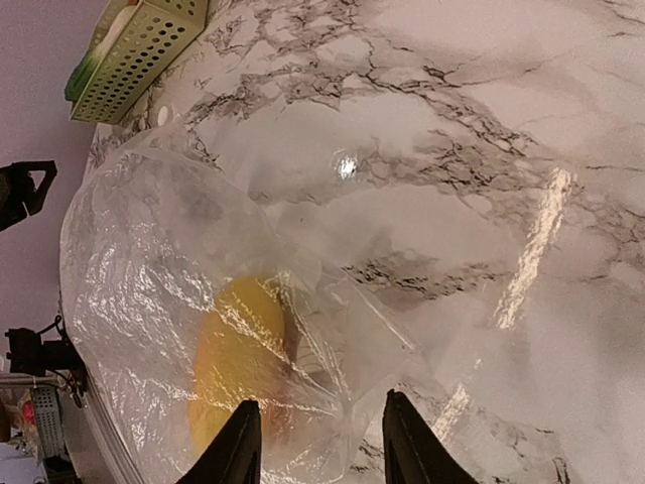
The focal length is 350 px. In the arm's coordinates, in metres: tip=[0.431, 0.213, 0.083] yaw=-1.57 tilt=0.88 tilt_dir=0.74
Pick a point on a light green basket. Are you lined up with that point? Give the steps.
Light green basket: pixel (162, 27)
Spot straight below the gripper: (417, 366)
Offset right in the image ≈ -0.225 m
Offset up in the image ≈ 0.306 m
Image right, in the arm's axes = (cos(yaw), sin(yaw)) = (cos(-1.57), sin(-1.57)) = (0.001, -1.000)
Image up, in the arm's axes = (-sin(yaw), cos(yaw)) = (1.000, 0.001)
Move = offset right × image right + offset up × image up = -0.225 × (0.001, -1.000) + 0.306 × (1.000, 0.001) = (0.306, 0.225) m
Target = tip + move = (0.431, 0.213) + (0.306, 0.225) = (0.737, 0.438) m
Distance to move = √(0.306² + 0.225²) = 0.380 m
Lined up (within 0.02 m)? 0.380 ≥ 0.02, so no
